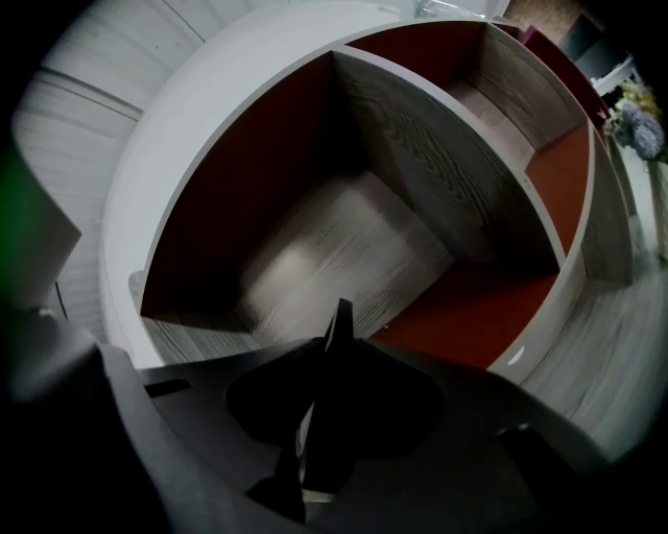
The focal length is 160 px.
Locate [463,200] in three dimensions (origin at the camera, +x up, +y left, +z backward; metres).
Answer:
(0.048, -0.098, -0.097)

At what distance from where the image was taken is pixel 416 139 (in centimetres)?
8.9

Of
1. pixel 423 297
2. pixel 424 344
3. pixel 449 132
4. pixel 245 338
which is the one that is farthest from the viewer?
pixel 245 338

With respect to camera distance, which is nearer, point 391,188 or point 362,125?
point 362,125

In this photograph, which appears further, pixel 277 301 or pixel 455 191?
pixel 277 301

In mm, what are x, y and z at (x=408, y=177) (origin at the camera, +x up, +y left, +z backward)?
(86, -72, -139)

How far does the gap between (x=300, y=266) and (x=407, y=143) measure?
18.2 centimetres

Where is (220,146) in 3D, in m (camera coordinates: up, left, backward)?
(0.077, 0.077, -0.076)

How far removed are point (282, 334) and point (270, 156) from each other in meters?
0.227

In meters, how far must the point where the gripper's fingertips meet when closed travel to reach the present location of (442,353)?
0.086

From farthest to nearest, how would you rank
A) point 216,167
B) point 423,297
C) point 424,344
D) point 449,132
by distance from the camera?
point 423,297, point 424,344, point 216,167, point 449,132

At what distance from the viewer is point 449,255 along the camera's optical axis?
0.178m

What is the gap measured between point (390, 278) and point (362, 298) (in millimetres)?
44

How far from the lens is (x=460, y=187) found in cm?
9.0

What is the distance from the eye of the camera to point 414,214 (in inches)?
7.24

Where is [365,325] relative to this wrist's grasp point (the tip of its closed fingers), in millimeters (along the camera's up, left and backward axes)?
(-30, -45, -93)

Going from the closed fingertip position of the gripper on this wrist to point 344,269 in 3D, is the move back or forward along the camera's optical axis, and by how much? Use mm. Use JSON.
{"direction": "forward", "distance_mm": 94}

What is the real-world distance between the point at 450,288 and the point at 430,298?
2.6 cm

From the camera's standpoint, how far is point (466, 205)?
9.9 cm

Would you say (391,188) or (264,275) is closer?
(391,188)

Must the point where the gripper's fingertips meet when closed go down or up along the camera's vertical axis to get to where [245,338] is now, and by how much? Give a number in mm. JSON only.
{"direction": "down", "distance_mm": 66}

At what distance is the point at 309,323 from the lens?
0.695ft

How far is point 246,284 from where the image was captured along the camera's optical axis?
0.227 meters

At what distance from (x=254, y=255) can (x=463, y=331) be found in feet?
0.857

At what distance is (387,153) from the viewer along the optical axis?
0.437ft

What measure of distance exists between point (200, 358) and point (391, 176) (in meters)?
0.313

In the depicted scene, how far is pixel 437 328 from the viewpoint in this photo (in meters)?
0.118
